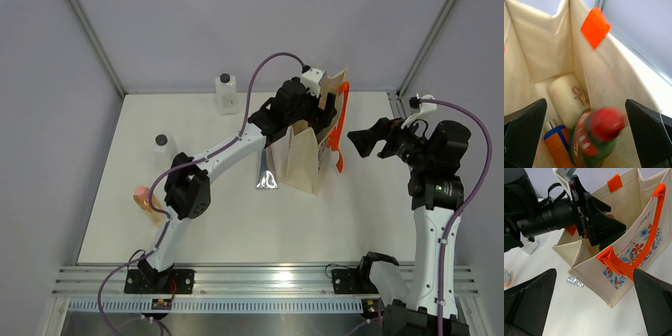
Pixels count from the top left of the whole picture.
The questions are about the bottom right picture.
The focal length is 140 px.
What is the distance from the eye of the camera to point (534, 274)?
641mm

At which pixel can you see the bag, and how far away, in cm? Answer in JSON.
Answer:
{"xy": [632, 255], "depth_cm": 34.2}

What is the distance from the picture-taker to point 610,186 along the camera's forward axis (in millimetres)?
372

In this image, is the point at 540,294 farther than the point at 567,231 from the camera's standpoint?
No

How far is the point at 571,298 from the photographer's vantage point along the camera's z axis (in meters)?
0.515

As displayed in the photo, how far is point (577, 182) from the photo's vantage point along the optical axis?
29.5cm

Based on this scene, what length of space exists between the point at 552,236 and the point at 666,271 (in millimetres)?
552

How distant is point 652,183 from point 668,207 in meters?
0.088

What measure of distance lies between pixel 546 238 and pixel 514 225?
49.0 centimetres

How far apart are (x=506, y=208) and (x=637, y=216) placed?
1.352 feet

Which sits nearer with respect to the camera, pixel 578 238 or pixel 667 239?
pixel 578 238

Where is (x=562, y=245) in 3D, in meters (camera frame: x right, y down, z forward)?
(-0.055, -0.013, 0.303)

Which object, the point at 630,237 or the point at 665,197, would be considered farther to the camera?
the point at 665,197

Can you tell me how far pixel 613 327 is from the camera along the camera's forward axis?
0.413m

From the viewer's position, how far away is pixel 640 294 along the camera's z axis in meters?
0.124

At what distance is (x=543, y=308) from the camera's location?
11.7cm

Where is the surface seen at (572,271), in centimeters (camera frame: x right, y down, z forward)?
(-3.0, 3.6, 26.1)

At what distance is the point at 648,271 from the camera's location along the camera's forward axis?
459 millimetres
